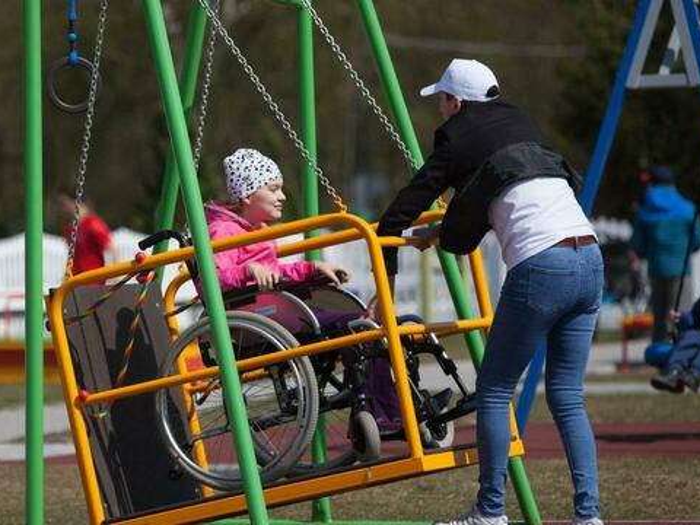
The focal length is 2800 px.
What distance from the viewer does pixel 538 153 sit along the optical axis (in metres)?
9.60

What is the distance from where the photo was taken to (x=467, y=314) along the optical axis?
10884 mm

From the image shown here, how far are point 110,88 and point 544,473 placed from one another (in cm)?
5369

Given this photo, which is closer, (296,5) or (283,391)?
(283,391)

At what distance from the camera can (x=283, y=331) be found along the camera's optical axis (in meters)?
9.74

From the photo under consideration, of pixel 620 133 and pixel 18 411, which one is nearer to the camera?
pixel 18 411

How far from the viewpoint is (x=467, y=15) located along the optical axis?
7247 centimetres

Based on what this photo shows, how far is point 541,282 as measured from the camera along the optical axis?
31.0ft

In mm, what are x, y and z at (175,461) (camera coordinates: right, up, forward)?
(-636, -726, 10216)

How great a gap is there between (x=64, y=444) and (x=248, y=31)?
4614 centimetres

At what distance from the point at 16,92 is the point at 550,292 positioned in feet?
203

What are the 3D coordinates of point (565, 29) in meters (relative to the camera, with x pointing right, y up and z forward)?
(4.93, 5.34, 64.32)

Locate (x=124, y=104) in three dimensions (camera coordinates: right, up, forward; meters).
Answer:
(-5.46, 3.84, 67.87)

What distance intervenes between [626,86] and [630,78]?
0.12 metres

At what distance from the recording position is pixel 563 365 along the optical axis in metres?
9.88

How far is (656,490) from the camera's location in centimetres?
1346

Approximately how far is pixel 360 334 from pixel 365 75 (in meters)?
64.0

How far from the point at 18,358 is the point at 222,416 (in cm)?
1752

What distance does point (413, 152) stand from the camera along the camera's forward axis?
11.1 m

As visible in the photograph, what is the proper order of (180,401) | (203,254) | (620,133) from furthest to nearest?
(620,133)
(180,401)
(203,254)

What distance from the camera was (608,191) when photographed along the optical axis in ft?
150

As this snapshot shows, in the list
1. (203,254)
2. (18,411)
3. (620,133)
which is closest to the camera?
(203,254)

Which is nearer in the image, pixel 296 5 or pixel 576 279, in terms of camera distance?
pixel 576 279
